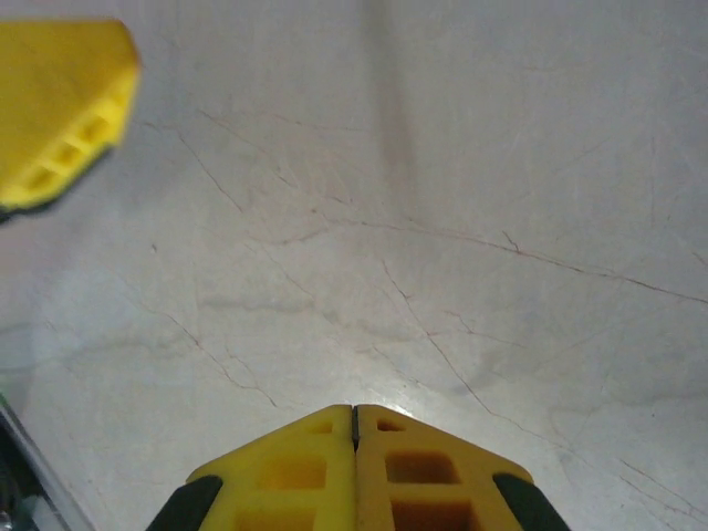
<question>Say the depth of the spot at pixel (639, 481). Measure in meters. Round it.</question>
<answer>It's roughly 0.12 meters from the lens.</answer>
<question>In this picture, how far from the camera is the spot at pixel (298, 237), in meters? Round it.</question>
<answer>Looks like 0.17 meters.</answer>
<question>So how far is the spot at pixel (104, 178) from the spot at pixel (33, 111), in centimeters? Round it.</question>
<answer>Around 12 centimeters.</answer>
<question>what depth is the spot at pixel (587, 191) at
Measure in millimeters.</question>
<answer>Around 121 millimeters.</answer>
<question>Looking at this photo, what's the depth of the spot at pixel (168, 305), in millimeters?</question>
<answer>Depth: 214 millimeters.</answer>
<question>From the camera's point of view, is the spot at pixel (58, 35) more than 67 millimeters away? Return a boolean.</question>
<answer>true</answer>
